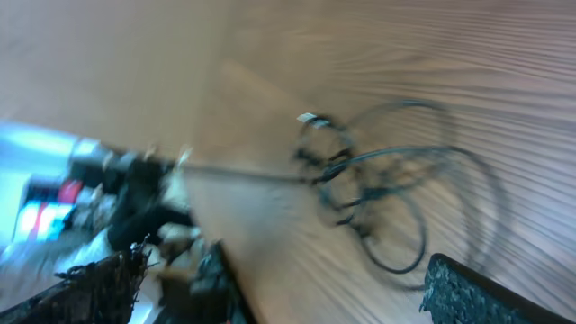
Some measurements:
1. Who is nearer to the camera, point [244, 90] or point [374, 164]?
Point [374, 164].
2. Distance, point [500, 210] to point [374, 164]?
~147 millimetres.
3. How far is point [195, 288] located from point [244, 90]?
~457 millimetres.
4. Relative to the camera, is point [500, 210] nearer than point [423, 220]?
Yes.
5. I'm trying to figure out if point [195, 288] or point [539, 268] is closer to the camera. Which?
Point [539, 268].
6. Say the depth of point [503, 98].
~278 millimetres.
7. Can you measure point [539, 268] to point [423, 220]?
~101 millimetres.
